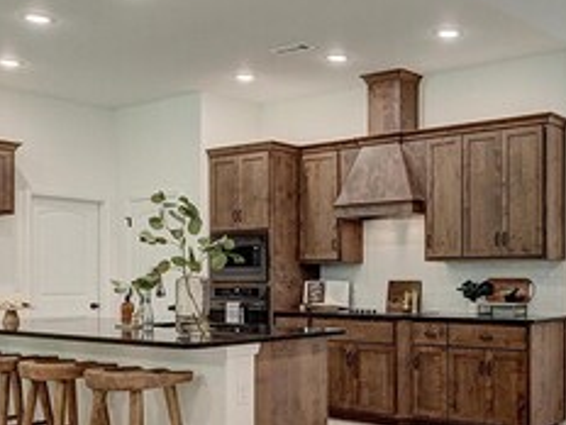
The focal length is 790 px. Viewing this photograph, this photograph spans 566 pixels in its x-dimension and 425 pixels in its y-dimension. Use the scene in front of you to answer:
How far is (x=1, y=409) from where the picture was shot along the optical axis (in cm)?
483

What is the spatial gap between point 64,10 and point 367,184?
263cm

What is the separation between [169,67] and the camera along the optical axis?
24.1ft

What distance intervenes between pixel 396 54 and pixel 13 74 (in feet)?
11.4

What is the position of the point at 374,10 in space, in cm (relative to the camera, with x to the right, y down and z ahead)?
(65, -136, 551)

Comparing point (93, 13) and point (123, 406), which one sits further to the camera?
point (93, 13)

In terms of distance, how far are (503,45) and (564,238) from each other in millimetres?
1590

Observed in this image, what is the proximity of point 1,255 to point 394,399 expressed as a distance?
408 centimetres

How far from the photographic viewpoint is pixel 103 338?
4.44 metres

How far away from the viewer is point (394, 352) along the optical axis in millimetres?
6353

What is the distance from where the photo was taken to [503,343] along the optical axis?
5.66m

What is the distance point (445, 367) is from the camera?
19.8ft

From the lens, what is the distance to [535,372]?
18.2 ft

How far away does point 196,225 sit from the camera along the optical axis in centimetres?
439

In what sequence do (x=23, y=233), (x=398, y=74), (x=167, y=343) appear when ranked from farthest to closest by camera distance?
(x=23, y=233)
(x=398, y=74)
(x=167, y=343)

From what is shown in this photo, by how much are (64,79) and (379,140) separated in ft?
9.72

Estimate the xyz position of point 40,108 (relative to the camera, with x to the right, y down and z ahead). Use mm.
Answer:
(-2296, -980, 8576)

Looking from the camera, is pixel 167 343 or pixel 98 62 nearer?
pixel 167 343

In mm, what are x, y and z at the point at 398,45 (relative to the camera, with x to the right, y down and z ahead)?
(930, -1299, 6283)

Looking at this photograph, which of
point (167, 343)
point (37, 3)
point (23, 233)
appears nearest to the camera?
point (167, 343)

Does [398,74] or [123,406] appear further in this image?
[398,74]

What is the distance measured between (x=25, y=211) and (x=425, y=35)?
441 centimetres

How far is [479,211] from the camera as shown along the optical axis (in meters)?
6.30
